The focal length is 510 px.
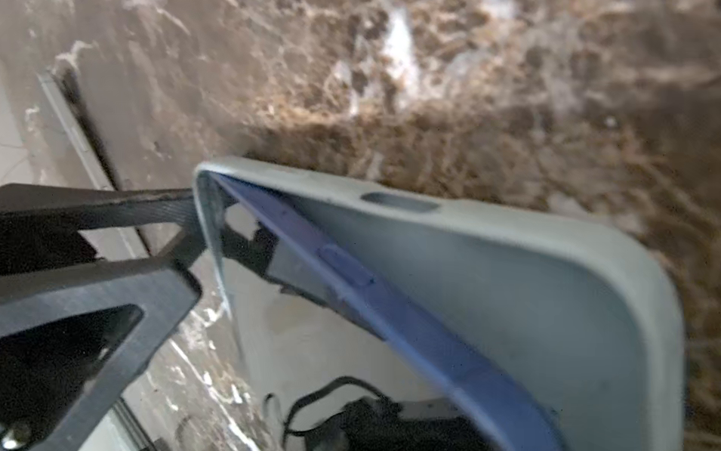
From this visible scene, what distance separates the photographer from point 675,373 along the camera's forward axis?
70 mm

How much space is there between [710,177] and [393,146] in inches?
2.45

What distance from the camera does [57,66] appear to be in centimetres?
33.5

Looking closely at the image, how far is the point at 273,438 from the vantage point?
23.3 centimetres

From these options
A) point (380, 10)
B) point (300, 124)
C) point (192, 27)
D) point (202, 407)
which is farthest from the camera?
point (202, 407)

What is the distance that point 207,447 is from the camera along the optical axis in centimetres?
34.8

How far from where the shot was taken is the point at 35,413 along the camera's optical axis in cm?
17.5

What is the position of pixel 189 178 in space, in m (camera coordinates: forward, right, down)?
(0.215, -0.066, -0.019)

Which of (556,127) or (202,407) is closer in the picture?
(556,127)

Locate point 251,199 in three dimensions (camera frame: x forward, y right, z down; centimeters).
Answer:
(13.9, -2.7, -0.7)

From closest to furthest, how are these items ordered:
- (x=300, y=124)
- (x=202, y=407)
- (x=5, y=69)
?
(x=300, y=124)
(x=202, y=407)
(x=5, y=69)

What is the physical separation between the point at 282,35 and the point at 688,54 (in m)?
0.10

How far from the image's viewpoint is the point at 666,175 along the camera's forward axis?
0.06 m

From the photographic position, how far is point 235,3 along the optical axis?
14.1cm

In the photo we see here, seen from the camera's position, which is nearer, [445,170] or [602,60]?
[602,60]

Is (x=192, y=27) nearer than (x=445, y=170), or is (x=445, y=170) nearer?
(x=445, y=170)

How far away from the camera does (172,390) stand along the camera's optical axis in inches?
14.69

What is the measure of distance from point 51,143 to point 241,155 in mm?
329

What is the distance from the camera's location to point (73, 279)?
156mm

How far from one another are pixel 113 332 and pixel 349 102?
0.347 feet

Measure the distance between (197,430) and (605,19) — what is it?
1.164 ft

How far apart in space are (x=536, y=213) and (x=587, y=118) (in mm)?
19

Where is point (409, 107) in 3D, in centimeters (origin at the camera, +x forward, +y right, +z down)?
(10.0, 1.0, -2.2)
